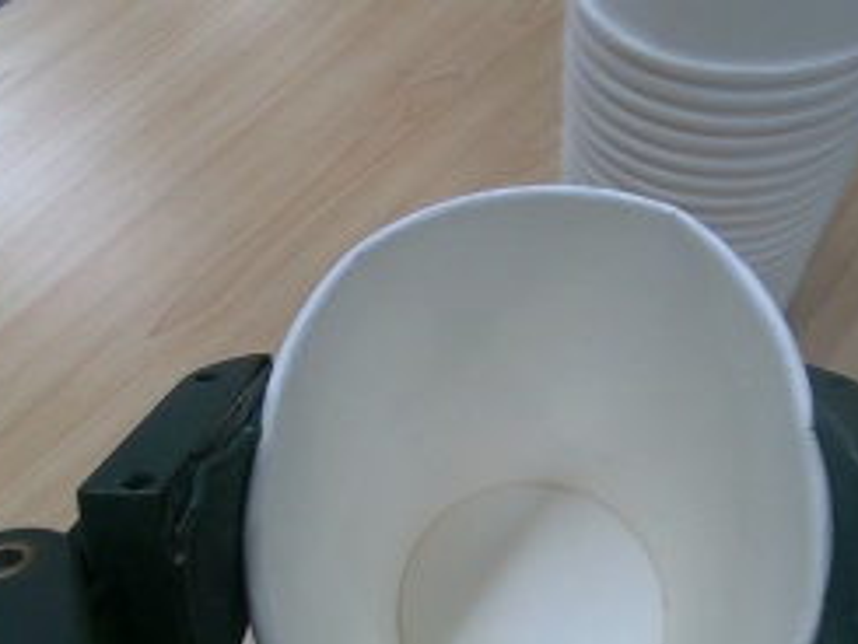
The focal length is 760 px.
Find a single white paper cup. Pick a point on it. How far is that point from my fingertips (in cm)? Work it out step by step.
Where the fingertips would meet: at (530, 470), depth ~ 11.4 cm
Single white paper cup: at (537, 526), depth ~ 14.0 cm
Ahead = object depth - fingertip depth = 14.0 - 11.4 = 2.6 cm
Right of the fingertips ~ 0.4 cm
Down from the fingertips ~ 1.2 cm
Distance = sqrt(ahead**2 + right**2 + down**2) = sqrt(2.6**2 + 0.4**2 + 1.2**2) = 2.9 cm
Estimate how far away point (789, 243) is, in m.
0.187
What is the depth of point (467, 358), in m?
0.120
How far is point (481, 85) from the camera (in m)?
0.292
